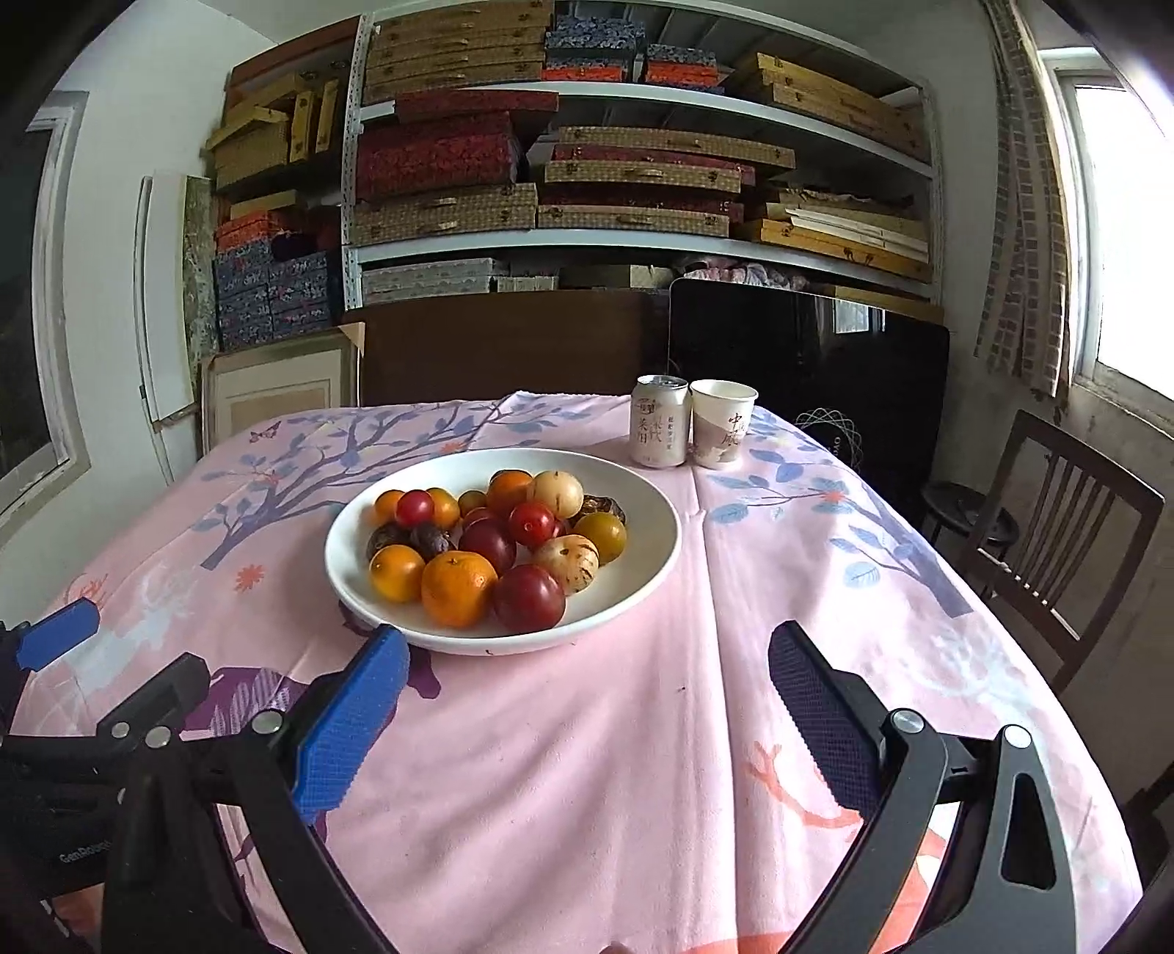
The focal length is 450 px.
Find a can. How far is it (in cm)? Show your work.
Position in the image: (658, 435)
Opposite edges: (631, 420), (689, 422)
Size in pixels = sqrt((689 - 631)^2 + (422 - 420)^2) = 58 px
Physical size ≈ 6.0 cm
Depth = focal length * physical size / size in pixels = 450 * 6.0 / 58 = 46.6 cm
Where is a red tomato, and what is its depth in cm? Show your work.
Position in the image: (532, 521)
Opposite edges: (512, 536), (550, 510)
Size in pixels = sqrt((550 - 512)^2 + (536 - 510)^2) = 46 px
Physical size ≈ 3.0 cm
Depth = focal length * physical size / size in pixels = 450 * 3.0 / 46 = 29.3 cm
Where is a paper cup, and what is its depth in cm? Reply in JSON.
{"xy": [723, 405], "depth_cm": 42.7}
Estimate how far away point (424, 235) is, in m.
1.017
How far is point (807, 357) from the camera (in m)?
1.095
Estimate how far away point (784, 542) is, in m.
0.341
